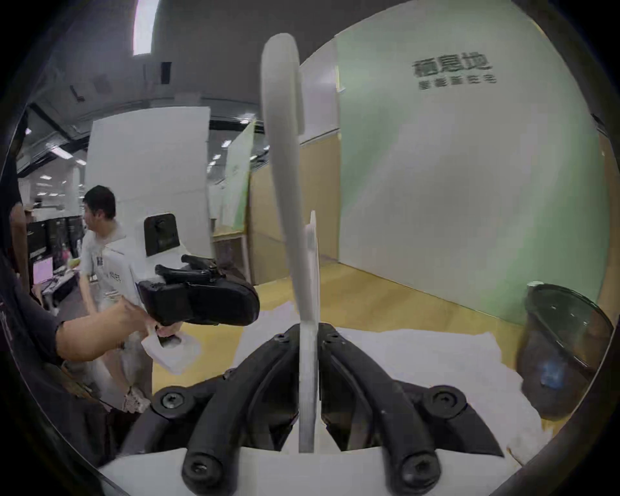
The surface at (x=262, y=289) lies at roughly 0.63 meters from the camera.
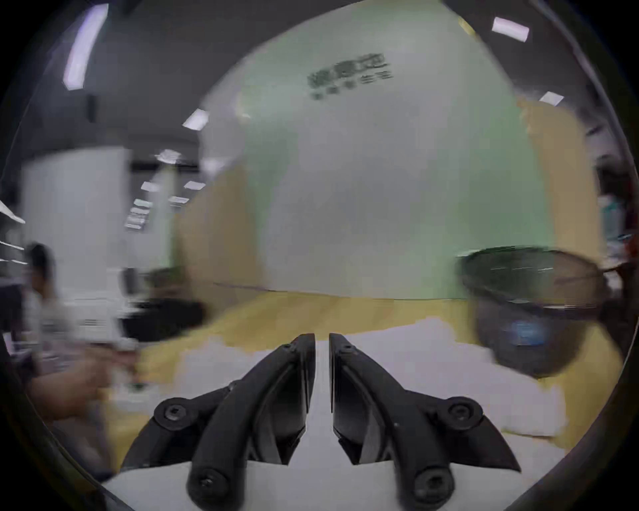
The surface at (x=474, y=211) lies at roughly 0.39 meters from the camera.
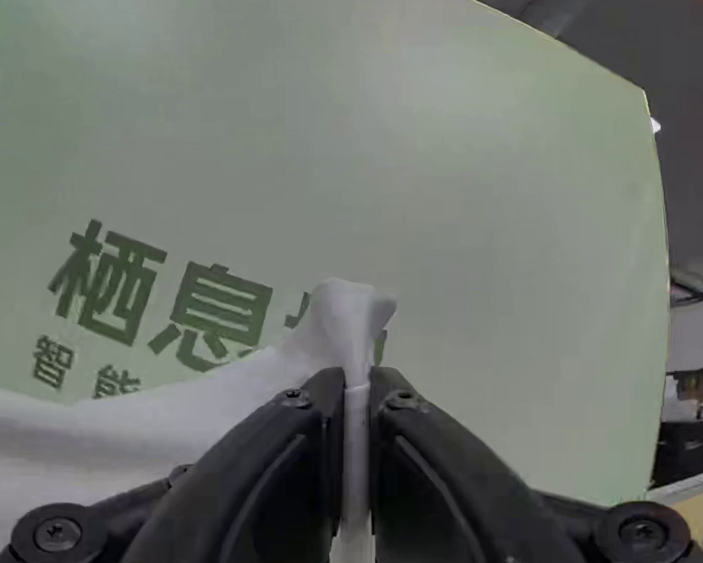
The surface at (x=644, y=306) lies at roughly 0.44 meters from the camera.
